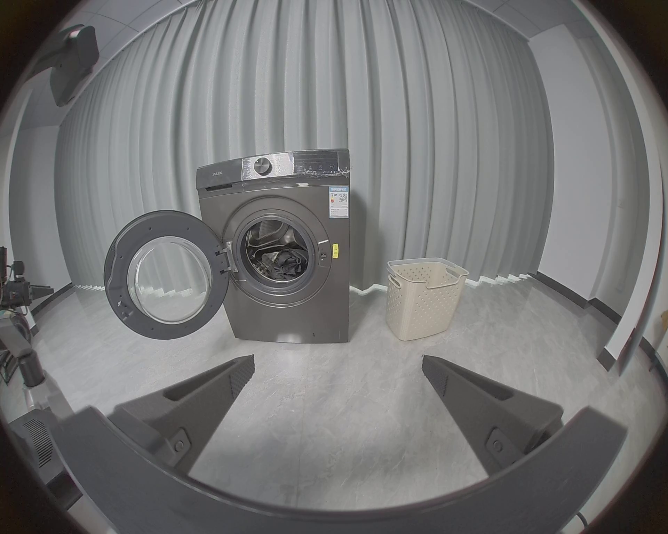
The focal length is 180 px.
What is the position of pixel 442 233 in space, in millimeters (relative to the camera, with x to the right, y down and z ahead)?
(787, -247, 1196)

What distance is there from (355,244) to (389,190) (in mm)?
426

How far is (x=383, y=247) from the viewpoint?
125.3 centimetres

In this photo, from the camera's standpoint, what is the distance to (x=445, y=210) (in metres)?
1.14

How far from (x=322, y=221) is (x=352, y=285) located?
777mm

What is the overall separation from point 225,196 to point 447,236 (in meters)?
1.38

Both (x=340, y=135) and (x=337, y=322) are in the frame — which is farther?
(x=340, y=135)

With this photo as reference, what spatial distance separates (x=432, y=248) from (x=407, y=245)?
20.7 centimetres

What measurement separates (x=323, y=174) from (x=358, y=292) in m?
0.93

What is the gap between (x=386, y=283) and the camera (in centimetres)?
134.6

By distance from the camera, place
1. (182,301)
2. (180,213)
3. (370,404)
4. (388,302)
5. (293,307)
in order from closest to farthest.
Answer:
1. (180,213)
2. (370,404)
3. (293,307)
4. (388,302)
5. (182,301)

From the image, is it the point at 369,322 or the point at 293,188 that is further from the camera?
the point at 369,322

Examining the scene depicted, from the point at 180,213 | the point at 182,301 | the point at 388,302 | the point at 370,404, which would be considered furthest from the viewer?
the point at 182,301

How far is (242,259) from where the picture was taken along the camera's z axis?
0.69 meters

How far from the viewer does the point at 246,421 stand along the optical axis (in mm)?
469

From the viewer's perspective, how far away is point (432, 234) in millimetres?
1205

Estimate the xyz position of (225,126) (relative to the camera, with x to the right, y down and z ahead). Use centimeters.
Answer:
(-71.9, -93.2, 89.6)

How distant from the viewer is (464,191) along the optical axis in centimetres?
108.2

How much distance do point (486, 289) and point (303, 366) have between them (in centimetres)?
156.1

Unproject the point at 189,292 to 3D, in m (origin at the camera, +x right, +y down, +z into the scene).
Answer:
(-1.247, 0.220, 1.296)

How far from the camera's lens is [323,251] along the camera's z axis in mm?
673

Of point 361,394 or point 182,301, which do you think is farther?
point 182,301

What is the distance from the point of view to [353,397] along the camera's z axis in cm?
58.1
